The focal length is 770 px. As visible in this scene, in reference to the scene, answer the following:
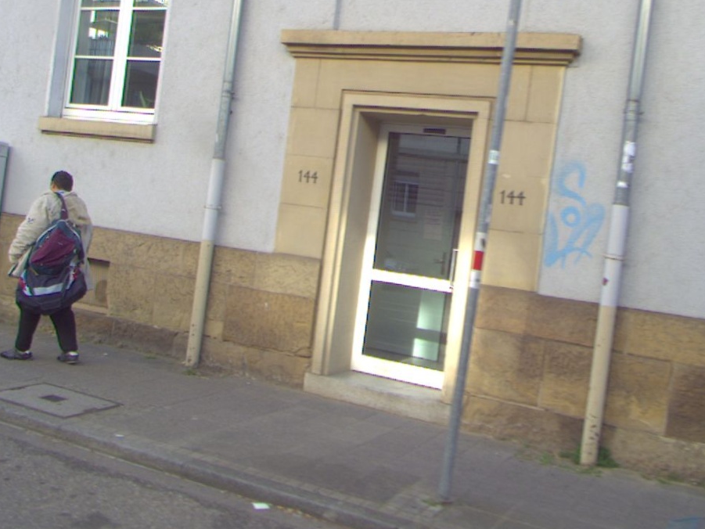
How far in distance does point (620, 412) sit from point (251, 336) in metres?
3.20

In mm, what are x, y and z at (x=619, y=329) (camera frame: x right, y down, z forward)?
(1920, 453, 5470)

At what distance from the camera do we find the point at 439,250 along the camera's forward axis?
8.15 meters

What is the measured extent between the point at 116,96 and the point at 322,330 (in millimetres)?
3400

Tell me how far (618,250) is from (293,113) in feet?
9.92

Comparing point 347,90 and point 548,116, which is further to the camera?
point 347,90

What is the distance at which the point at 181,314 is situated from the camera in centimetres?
727

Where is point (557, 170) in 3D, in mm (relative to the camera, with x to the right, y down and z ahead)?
(1551, -686, 5738)

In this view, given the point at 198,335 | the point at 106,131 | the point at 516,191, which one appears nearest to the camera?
the point at 516,191

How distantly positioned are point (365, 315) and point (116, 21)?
4387 millimetres

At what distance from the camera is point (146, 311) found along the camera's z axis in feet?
24.4

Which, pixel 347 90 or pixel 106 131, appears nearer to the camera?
pixel 347 90

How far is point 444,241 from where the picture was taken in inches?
319

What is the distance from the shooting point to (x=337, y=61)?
21.6 feet

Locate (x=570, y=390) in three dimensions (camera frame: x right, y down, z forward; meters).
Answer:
(1.60, 0.89, 5.61)

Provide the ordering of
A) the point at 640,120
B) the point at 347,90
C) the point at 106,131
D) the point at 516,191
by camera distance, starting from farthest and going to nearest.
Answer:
the point at 106,131
the point at 347,90
the point at 516,191
the point at 640,120

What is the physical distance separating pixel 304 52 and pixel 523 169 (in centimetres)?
221

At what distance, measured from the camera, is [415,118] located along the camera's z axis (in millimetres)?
6369

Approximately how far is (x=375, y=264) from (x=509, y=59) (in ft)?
9.92

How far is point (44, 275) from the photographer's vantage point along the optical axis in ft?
21.1

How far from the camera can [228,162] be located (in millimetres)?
7098

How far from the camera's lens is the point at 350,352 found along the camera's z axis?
6.88m

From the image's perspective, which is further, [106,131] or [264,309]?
[106,131]
